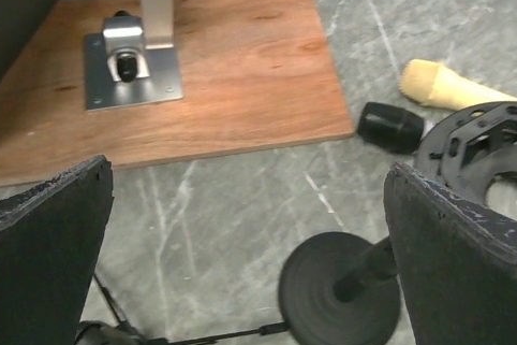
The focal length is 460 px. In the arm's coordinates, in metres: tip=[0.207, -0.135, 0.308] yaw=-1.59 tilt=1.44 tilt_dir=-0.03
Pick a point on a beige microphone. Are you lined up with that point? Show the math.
Beige microphone: pixel (433, 86)
Going straight down, the gripper lands at: (234, 312)
Error right in the picture ≈ 0.197 m
Error up in the picture ≈ 0.215 m
Picture right, in the arm's axes = (cos(yaw), sin(yaw)) = (cos(-1.59), sin(-1.59)) = (-0.019, -1.000)
Picture up, in the arm's axes = (-sin(yaw), cos(yaw)) = (1.000, -0.019)
Move = error right × picture right + error up × picture up = 0.197 × (-0.019, -1.000) + 0.215 × (1.000, -0.019) = (0.211, -0.201) m
Goal = tip + move = (0.207, -0.135) + (0.211, -0.201) = (0.418, -0.336) m
Length of the move = √(0.211² + (-0.201)²) = 0.291 m
Lined up (within 0.02 m)? 0.291 ≥ 0.02, so no
